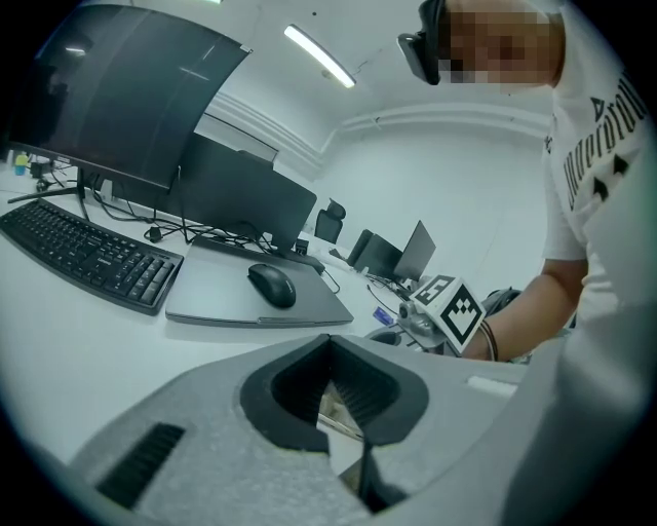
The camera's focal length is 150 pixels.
Who's closer to the camera, pixel (380,164) or pixel (303,142)?
pixel (380,164)
Who's closer to the camera, pixel (337,145) or pixel (216,293)?
pixel (216,293)
Who's closer to the camera, pixel (434,260) or pixel (270,263)?
pixel (270,263)
How far into the scene is pixel (199,224), counting from the camera?
0.38 meters
From pixel (434,260), how far is pixel (303,142)?
3.01 meters
Roughly how far is pixel (216,293) from pixel (337,145) in the actual scene?
3.94 meters
